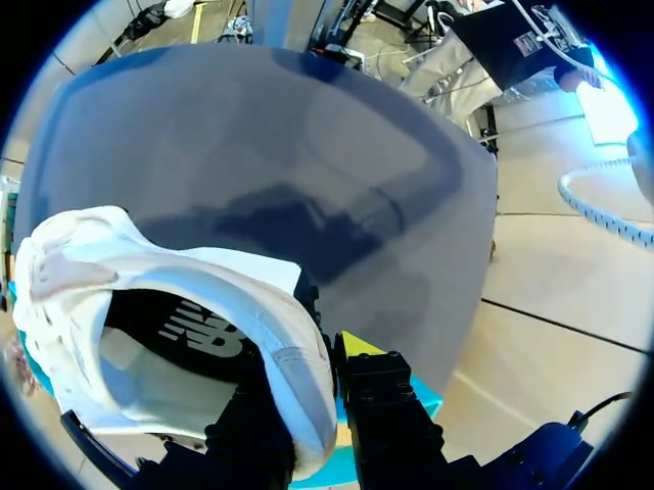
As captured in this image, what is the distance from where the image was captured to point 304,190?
350mm

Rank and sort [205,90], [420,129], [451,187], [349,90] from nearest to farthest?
[205,90]
[349,90]
[420,129]
[451,187]

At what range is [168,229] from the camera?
0.293 m

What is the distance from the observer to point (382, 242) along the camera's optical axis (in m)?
0.396

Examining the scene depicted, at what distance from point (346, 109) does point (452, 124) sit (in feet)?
1.023

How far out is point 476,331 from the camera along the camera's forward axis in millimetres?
1170

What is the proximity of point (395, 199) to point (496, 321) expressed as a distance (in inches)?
51.46

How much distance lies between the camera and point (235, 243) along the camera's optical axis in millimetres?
329

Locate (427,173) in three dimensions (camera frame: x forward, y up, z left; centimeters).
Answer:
(41.4, 16.9, -22.4)

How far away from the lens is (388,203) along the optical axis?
1.290ft

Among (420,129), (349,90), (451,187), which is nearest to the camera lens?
(349,90)

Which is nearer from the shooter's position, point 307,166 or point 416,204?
point 307,166

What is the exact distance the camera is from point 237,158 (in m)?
0.315

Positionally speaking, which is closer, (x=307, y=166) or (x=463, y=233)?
(x=307, y=166)

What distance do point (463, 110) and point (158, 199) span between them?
1.315m

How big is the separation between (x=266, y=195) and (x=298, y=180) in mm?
60

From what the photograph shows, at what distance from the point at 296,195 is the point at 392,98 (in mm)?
320

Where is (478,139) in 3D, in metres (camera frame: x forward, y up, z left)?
(1.457, 1.049, -1.453)

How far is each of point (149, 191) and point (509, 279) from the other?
5.820 feet

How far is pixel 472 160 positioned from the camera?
0.456 m

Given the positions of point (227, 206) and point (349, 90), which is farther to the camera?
point (349, 90)

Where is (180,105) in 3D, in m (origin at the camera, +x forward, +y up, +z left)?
(0.270, 0.273, 0.273)

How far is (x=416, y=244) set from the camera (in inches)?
16.43
